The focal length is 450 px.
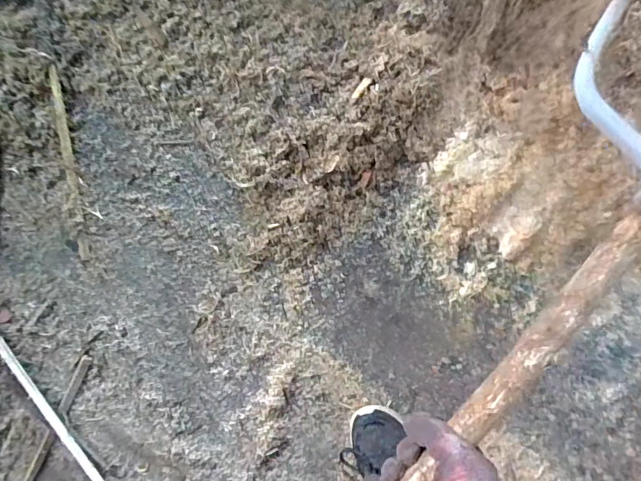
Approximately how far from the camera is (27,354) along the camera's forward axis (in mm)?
735

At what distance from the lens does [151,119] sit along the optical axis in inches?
27.86

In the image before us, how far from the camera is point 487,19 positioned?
61.6 centimetres

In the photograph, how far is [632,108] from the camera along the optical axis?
47.1 centimetres

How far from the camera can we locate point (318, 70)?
0.686 m

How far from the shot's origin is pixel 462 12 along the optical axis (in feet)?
2.045

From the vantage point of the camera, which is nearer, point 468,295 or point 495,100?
point 495,100

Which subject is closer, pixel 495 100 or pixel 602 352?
pixel 495 100

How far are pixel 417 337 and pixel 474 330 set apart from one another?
0.091 m

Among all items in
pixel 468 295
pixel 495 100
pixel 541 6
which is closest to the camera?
pixel 541 6

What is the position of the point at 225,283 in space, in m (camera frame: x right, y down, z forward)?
(-0.153, 0.069, 0.732)

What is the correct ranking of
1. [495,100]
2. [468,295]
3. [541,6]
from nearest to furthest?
1. [541,6]
2. [495,100]
3. [468,295]

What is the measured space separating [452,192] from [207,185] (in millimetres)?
384

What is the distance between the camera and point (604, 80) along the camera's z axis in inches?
18.06

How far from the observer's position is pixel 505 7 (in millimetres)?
599

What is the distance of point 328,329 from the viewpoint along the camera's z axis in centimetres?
73.7

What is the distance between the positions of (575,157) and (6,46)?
0.858m

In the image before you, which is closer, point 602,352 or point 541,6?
point 541,6

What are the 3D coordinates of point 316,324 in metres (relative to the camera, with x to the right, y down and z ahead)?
(-0.007, 0.136, 0.737)

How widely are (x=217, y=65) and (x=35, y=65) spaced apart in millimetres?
269

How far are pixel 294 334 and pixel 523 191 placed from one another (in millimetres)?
416

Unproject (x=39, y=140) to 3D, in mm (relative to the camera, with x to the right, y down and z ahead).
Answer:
(-433, -154, 700)

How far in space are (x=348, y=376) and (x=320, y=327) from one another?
0.093 meters
